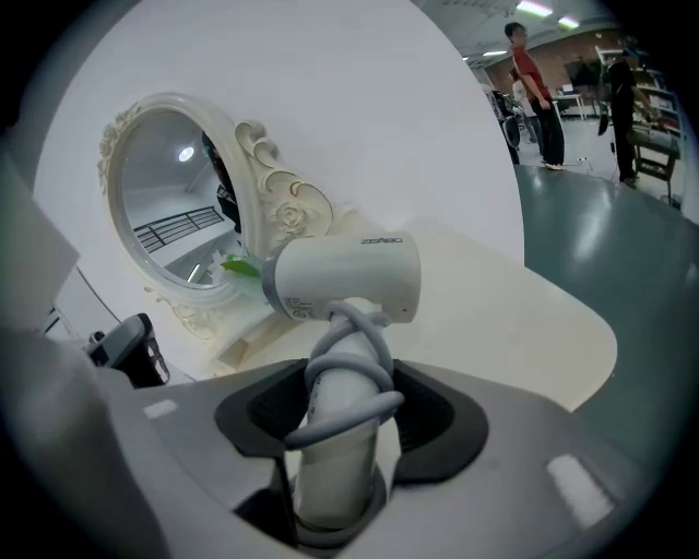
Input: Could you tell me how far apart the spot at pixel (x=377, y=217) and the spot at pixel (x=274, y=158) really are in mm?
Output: Around 243 mm.
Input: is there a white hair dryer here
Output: yes
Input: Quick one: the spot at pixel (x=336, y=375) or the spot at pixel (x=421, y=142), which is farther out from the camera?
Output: Probably the spot at pixel (x=421, y=142).
